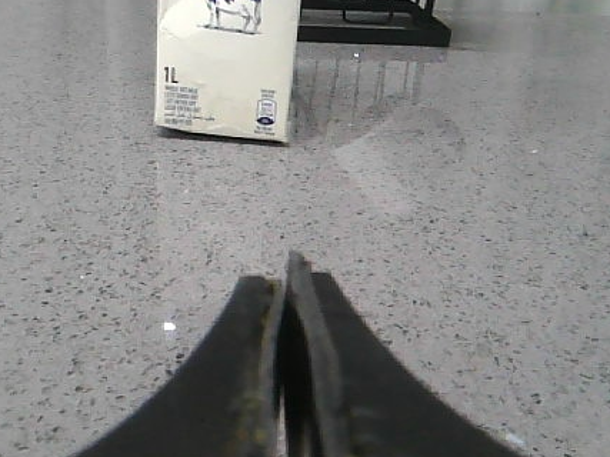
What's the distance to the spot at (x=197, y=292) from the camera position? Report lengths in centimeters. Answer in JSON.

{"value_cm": 26.1}

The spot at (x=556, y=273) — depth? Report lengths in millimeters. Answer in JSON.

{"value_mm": 293}

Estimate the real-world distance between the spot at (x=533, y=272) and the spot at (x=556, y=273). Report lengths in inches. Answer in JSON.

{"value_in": 0.4}

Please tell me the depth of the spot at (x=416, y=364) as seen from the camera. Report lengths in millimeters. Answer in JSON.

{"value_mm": 236}

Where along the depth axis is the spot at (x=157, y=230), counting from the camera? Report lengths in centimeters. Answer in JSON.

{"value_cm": 29.7}

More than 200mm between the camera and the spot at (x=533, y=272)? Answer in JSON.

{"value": true}

